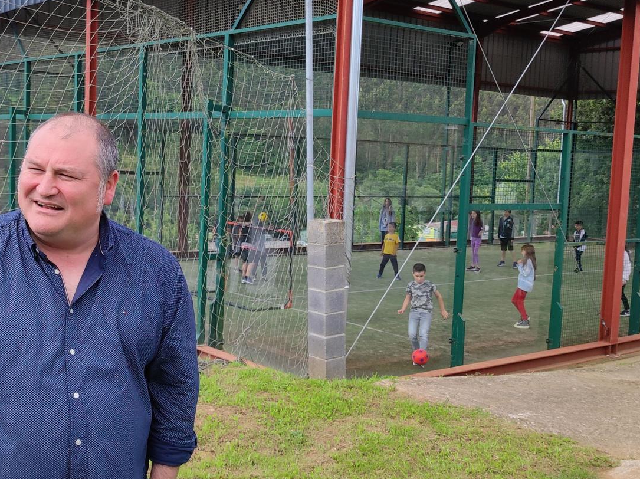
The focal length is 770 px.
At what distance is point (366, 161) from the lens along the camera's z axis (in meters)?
15.8

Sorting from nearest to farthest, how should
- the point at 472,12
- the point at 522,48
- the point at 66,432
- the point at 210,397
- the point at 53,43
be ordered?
the point at 66,432 → the point at 210,397 → the point at 53,43 → the point at 472,12 → the point at 522,48

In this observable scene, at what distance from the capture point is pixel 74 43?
8932 millimetres

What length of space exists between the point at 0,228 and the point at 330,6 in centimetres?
822

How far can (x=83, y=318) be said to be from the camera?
163 centimetres

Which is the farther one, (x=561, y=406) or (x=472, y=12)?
(x=472, y=12)

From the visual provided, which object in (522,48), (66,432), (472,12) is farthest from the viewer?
(522,48)

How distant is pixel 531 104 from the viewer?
21.9 m

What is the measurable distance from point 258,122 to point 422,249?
1173cm

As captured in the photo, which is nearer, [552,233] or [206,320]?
[206,320]

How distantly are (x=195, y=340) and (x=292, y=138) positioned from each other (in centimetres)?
528

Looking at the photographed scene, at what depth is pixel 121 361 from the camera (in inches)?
65.2

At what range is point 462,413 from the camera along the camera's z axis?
518 centimetres

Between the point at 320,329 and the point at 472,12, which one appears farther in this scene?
the point at 472,12

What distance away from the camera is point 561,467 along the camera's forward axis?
446 centimetres

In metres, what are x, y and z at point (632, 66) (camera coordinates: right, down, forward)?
(3.51, -1.97, 9.12)

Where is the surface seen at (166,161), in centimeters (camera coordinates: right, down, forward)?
(-168, -85, 825)

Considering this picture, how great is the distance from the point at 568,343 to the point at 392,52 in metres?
4.21

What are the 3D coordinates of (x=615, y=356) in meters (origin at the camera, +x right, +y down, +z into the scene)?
(3.34, 1.32, 9.18)

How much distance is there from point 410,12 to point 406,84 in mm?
1340

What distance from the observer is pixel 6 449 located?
60.4 inches

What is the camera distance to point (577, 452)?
4767mm

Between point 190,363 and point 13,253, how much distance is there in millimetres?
491
